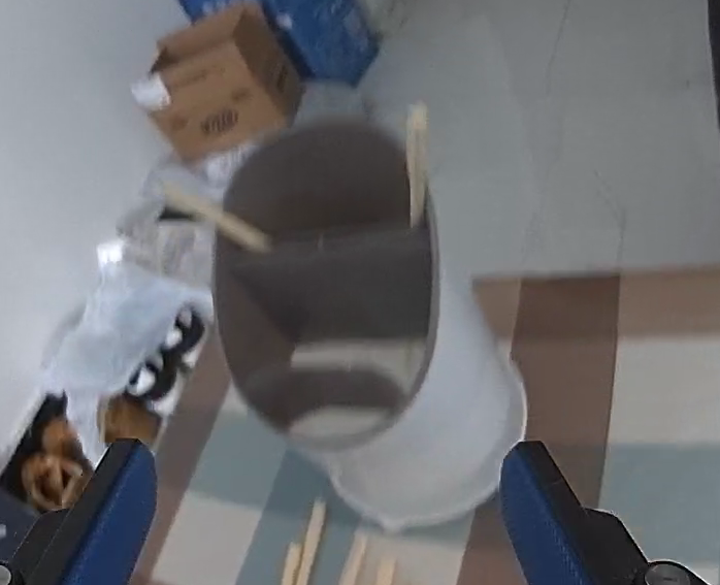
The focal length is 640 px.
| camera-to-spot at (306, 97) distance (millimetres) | 1293 |
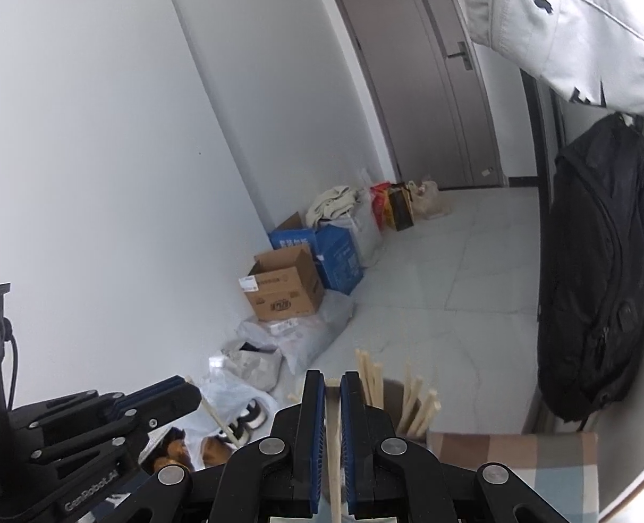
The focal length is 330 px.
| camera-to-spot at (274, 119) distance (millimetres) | 1557 |
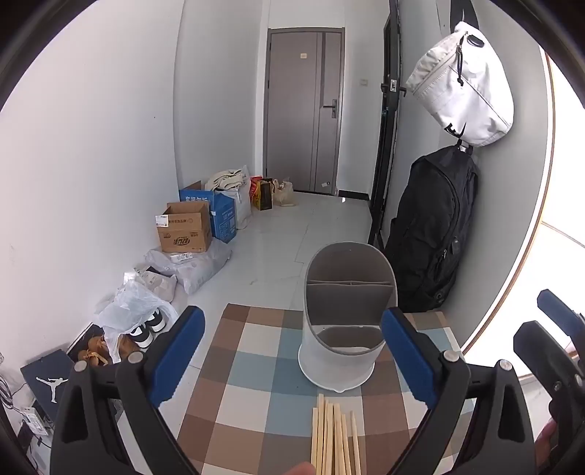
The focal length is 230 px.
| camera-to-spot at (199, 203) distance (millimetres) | 1152 |
